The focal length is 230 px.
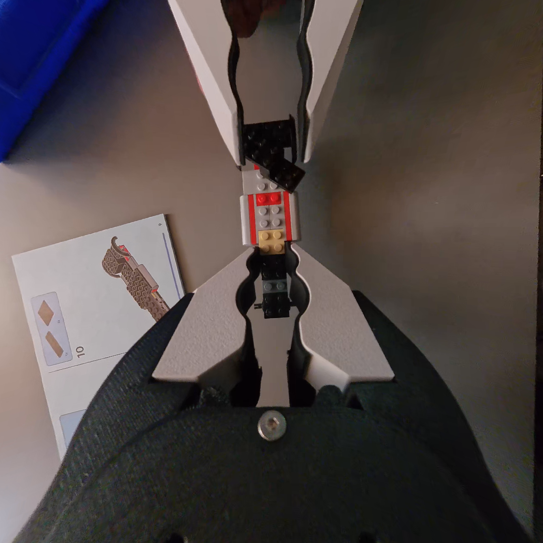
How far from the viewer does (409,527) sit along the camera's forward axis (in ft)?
0.124

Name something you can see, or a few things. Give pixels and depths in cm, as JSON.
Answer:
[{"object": "black studded plate", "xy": [289, 176], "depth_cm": 13.8}, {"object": "blue plastic bin", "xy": [35, 58], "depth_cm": 14.9}, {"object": "beige tabletop", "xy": [411, 205], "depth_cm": 16.9}, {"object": "tan plate", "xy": [271, 241], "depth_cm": 14.5}]

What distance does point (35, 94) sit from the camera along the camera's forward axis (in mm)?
168

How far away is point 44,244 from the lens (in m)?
0.180

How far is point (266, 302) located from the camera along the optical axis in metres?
0.141

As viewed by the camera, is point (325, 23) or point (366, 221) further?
point (366, 221)

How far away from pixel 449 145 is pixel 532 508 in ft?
0.882

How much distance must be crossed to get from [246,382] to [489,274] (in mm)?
196

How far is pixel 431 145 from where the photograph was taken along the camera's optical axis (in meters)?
0.168

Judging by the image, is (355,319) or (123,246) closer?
(355,319)

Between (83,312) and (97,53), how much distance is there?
0.666ft

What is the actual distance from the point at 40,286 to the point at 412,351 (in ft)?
0.824

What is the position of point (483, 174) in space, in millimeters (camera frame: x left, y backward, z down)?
(-154, -166, -71)

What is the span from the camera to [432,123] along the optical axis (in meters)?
0.168

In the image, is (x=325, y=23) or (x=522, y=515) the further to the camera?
(x=522, y=515)

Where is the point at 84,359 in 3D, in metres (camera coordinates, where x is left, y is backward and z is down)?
(0.145, -0.178, 0.068)

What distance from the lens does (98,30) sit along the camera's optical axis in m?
0.179

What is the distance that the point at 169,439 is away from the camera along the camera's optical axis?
4.8 centimetres
